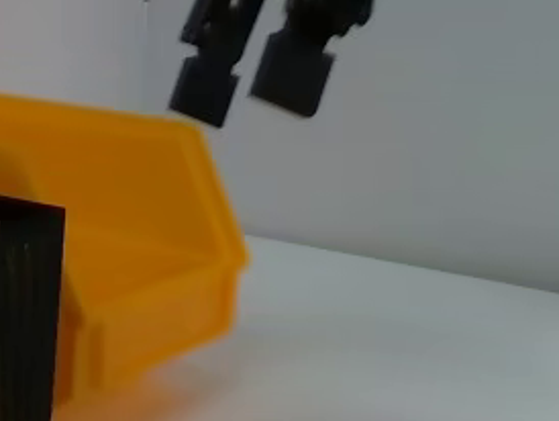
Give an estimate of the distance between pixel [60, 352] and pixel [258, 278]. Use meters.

0.345 meters

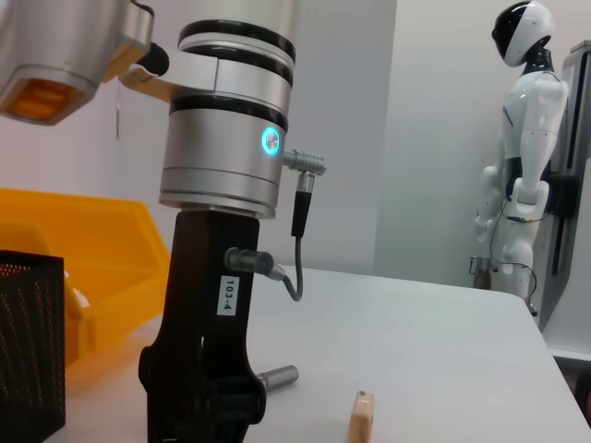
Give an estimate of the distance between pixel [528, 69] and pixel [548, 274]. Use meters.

0.697 meters

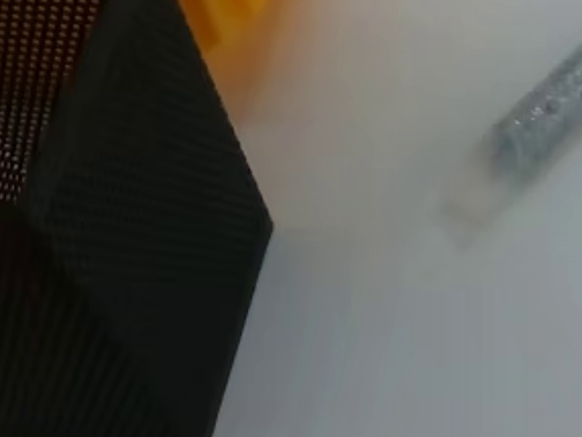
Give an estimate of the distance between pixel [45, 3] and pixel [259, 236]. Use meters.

0.086 meters

